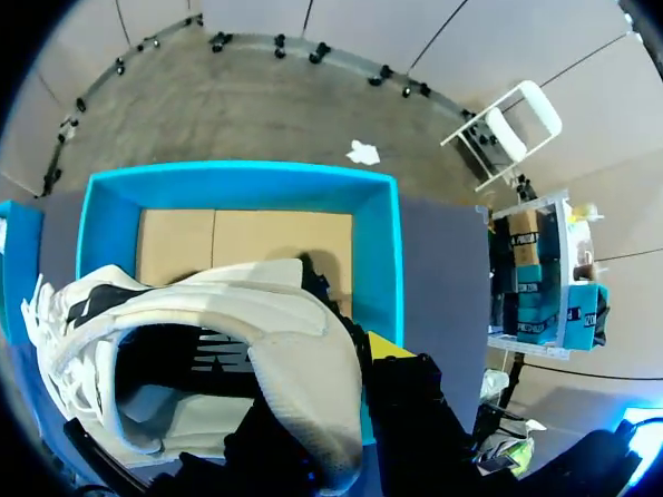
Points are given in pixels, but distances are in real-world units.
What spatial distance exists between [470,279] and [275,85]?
1509 millimetres

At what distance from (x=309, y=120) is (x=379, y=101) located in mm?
549

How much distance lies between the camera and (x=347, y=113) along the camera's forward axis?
1.294 meters

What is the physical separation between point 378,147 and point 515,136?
1.025m

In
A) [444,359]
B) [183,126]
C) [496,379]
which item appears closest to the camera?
[444,359]

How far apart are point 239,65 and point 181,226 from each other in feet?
5.131

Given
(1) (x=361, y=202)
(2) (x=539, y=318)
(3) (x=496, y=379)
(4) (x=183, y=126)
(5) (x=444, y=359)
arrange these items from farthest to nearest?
1. (3) (x=496, y=379)
2. (4) (x=183, y=126)
3. (2) (x=539, y=318)
4. (5) (x=444, y=359)
5. (1) (x=361, y=202)

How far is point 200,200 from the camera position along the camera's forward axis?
27.7 centimetres

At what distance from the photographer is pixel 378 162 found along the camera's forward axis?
1295 millimetres

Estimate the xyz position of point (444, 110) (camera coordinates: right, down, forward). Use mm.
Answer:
(904, -1145, 1532)

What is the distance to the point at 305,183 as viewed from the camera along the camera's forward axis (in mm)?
246

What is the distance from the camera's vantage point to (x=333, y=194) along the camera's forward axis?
281mm

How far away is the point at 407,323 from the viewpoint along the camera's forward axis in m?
0.371

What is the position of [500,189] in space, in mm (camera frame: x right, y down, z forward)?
(1461, -515, 1608)

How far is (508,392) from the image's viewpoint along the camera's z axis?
1.216 m

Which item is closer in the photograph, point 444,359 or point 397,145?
point 444,359

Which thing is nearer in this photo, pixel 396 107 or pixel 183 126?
pixel 183 126

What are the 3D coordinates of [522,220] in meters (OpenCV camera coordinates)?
(0.980, -0.149, 0.915)

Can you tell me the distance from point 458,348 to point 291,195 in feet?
1.359

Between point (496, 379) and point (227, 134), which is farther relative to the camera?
point (496, 379)

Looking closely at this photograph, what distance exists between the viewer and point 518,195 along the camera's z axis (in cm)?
166.2

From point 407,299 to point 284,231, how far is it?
0.229 meters

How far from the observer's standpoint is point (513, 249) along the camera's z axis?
3.210 ft
